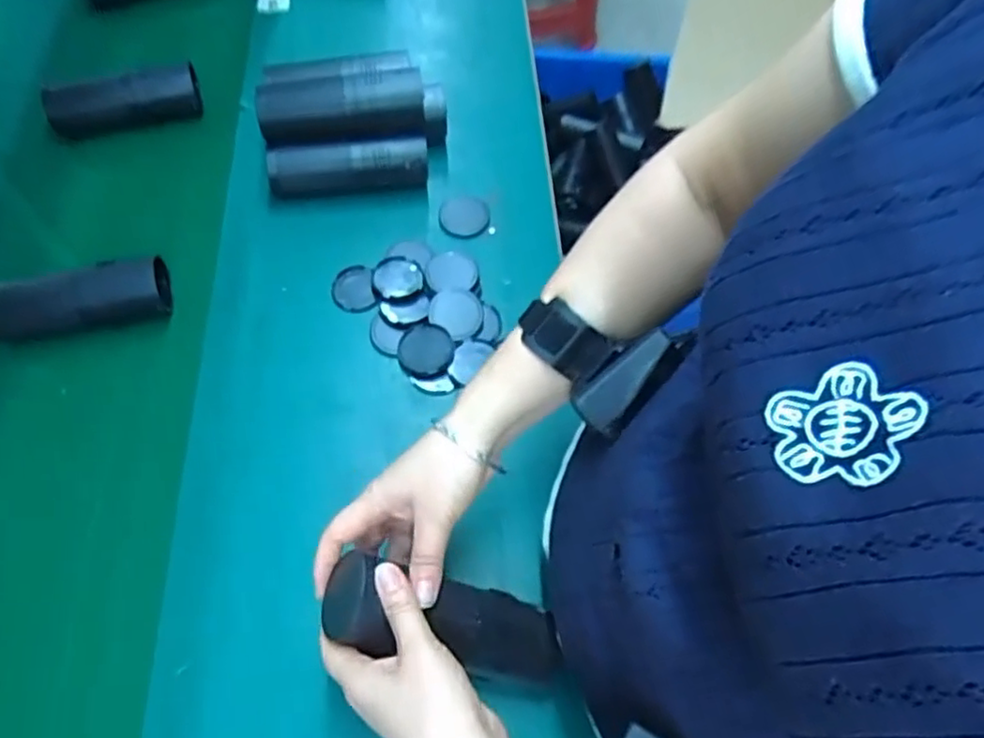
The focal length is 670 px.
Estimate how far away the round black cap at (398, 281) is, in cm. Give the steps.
Opposite edges: (371, 279), (425, 279)
Physical size ~ 5.2 cm
Apparent size = 425 - 371 = 54 px
Depth = focal length * physical size / apparent size = 670 * 5.2 / 54 = 64.5 cm
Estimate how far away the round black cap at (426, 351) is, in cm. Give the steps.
Opposite edges: (397, 350), (454, 350)
Physical size ~ 5.2 cm
Apparent size = 454 - 397 = 57 px
Depth = focal length * physical size / apparent size = 670 * 5.2 / 57 = 61.1 cm
